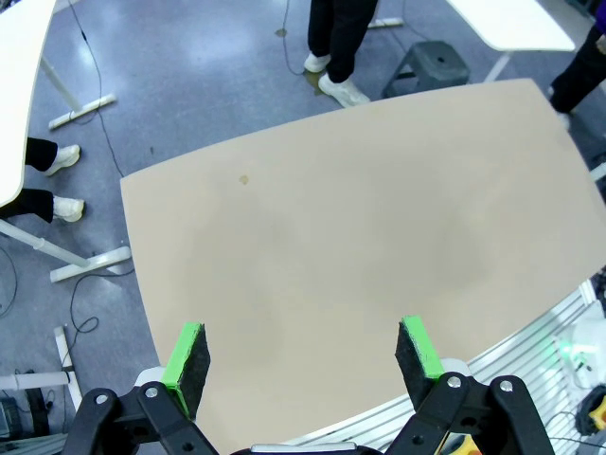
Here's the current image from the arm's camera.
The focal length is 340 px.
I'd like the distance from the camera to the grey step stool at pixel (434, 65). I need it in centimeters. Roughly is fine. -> It's about 140 cm away.
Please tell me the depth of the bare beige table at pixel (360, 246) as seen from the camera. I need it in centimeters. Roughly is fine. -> Maybe 65 cm.
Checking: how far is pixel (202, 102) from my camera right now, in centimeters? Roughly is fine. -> It's about 177 cm away.
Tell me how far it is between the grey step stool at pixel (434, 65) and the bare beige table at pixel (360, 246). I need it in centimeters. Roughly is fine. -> It comes to 122 cm.
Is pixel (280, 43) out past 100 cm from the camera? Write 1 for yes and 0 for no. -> 1
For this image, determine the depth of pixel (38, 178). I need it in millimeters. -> Approximately 1608 mm.
